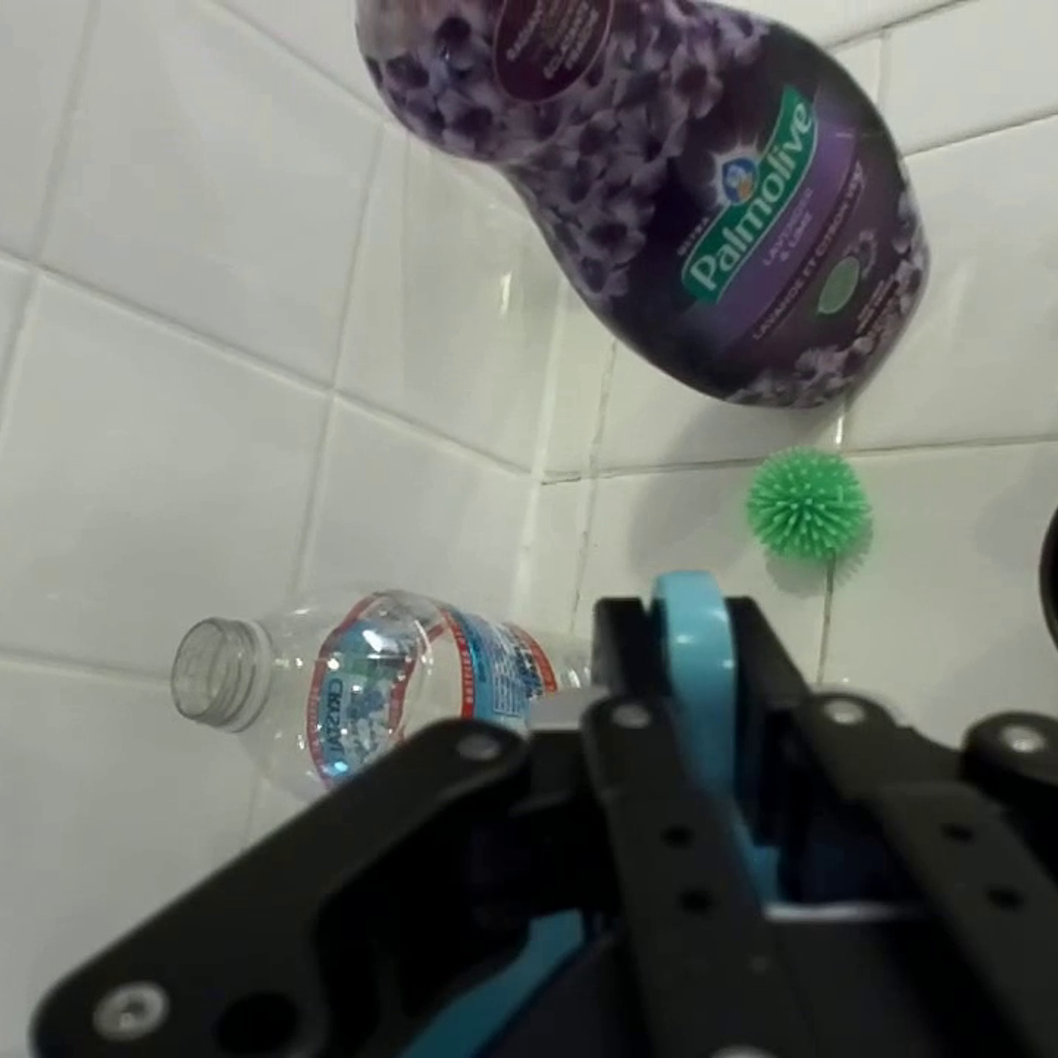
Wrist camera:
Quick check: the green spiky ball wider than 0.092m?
no
